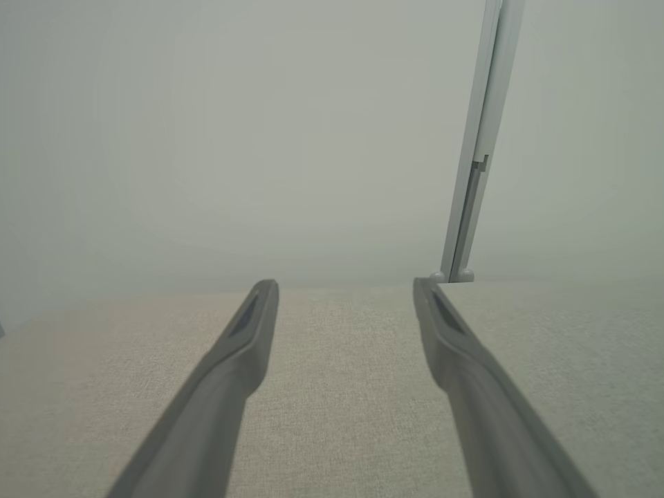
Q1. what is distance between the surface at (357,171) and the surface at (591,254)
(a) 38 centimeters (b) 63 centimeters
A1. b

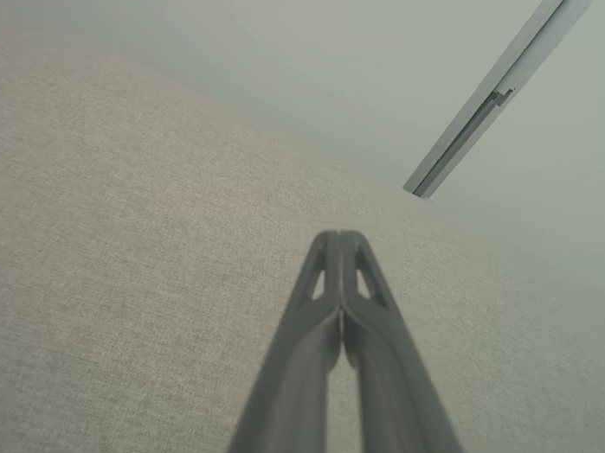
Q2. what is distance between the surface at (225,169) and the surface at (68,121)
(a) 2 centimeters (b) 11 centimeters (c) 5 centimeters (d) 25 centimeters
A2. b

